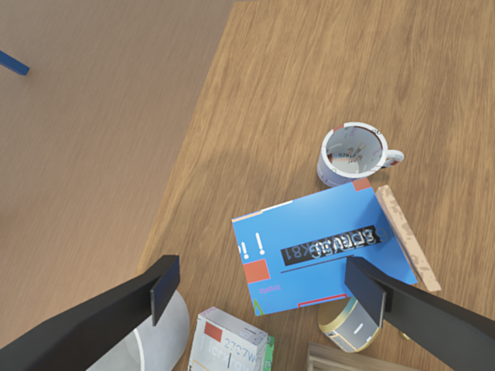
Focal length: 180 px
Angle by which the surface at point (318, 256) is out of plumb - 90 degrees
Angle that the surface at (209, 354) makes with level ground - 13 degrees
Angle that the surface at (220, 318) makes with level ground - 90 degrees
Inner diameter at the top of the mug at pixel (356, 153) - 6.3 centimeters
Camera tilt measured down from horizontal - 71 degrees
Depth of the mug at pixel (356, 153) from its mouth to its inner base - 7.9 centimeters
